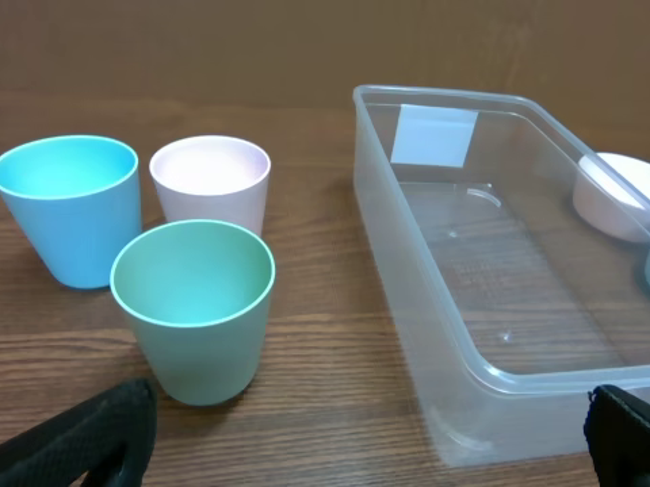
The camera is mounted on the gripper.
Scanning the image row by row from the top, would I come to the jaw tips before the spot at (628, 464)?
Yes
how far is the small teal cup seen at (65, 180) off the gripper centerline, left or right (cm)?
Left: 21.1 centimetres
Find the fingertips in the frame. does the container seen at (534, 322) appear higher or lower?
Higher
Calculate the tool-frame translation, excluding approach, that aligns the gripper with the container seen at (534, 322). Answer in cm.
Right: 12.3 centimetres, then down: 13.2 centimetres
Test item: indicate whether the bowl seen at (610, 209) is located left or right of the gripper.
Right
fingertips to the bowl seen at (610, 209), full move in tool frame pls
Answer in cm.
Right: 18.0 centimetres, then down: 5.1 centimetres, then forward: 24.4 centimetres
